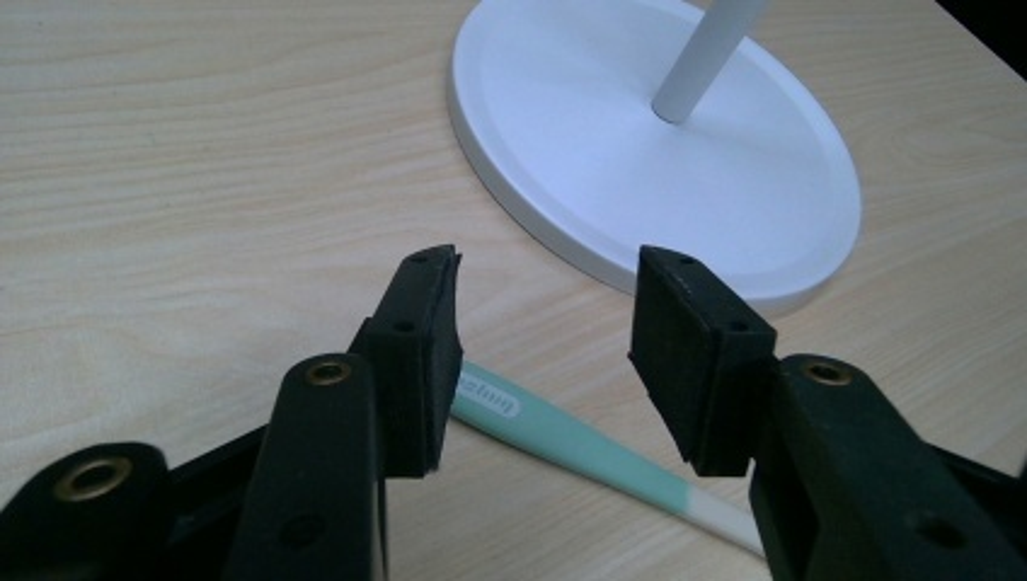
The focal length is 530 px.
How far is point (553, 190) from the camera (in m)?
0.20
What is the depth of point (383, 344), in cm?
7.7
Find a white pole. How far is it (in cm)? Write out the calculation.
Location: (689, 66)
Edges: (689, 42), (722, 65)
Apparent size = sqrt((722 - 689)^2 + (65 - 42)^2) = 40 px
Physical size: about 1.8 cm
Depth = focal length * physical size / apparent size = 530 * 1.8 / 40 = 23.9 cm
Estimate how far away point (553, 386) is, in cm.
17.2
